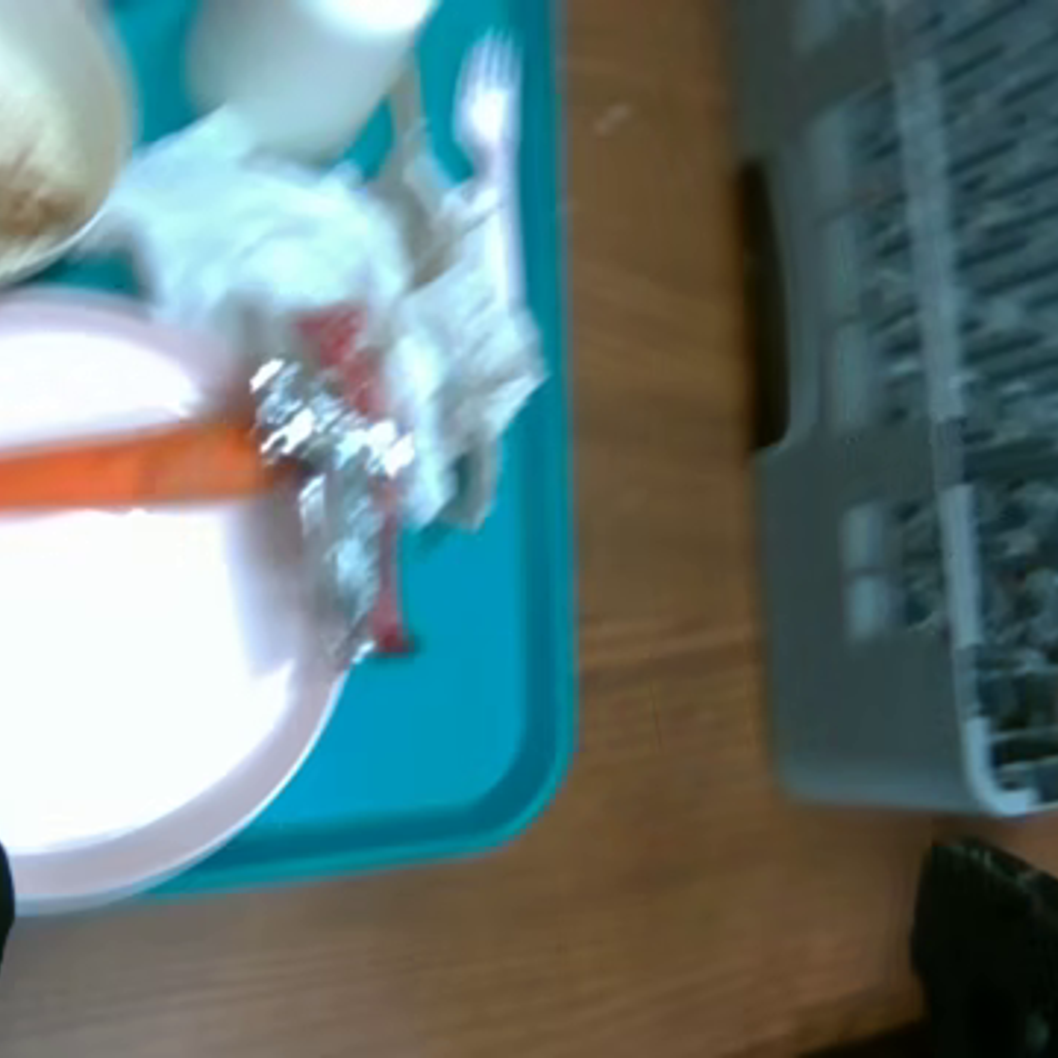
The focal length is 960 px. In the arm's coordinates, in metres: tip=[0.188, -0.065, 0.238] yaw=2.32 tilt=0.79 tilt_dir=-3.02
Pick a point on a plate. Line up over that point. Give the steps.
Plate: pixel (54, 674)
Where the gripper would land: (67, 738)
Gap right in the picture ≈ -0.006 m
Gap up in the picture ≈ 0.020 m
Picture right, in the arm's axes = (cos(yaw), sin(yaw)) = (cos(2.32), sin(2.32)) = (-0.681, 0.732)
Picture up, in the arm's axes = (-sin(yaw), cos(yaw)) = (-0.732, -0.681)
Move = gap right × picture right + gap up × picture up = -0.006 × (-0.681, 0.732) + 0.020 × (-0.732, -0.681) = (-0.011, -0.018) m
Target = tip + move = (0.188, -0.065) + (-0.011, -0.018) = (0.177, -0.083) m
Length of the move = √((-0.011)² + (-0.018)²) = 0.021 m
Lined up already (within 0.02 m)? 0.021 ≥ 0.02, so no
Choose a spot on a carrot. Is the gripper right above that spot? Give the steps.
Carrot: pixel (183, 465)
Where the gripper would land: (67, 738)
Gap right in the picture ≈ 0.024 m
Gap up in the picture ≈ 0.086 m
Picture right, in the arm's axes = (cos(yaw), sin(yaw)) = (cos(2.32), sin(2.32)) = (-0.681, 0.732)
Picture up, in the arm's axes = (-sin(yaw), cos(yaw)) = (-0.732, -0.681)
Move = gap right × picture right + gap up × picture up = 0.024 × (-0.681, 0.732) + 0.086 × (-0.732, -0.681) = (-0.079, -0.041) m
Target = tip + move = (0.188, -0.065) + (-0.079, -0.041) = (0.109, -0.106) m
Length of the move = √((-0.079)² + (-0.041)²) = 0.089 m
Lined up (within 0.02 m)? 0.089 ≥ 0.02, so no
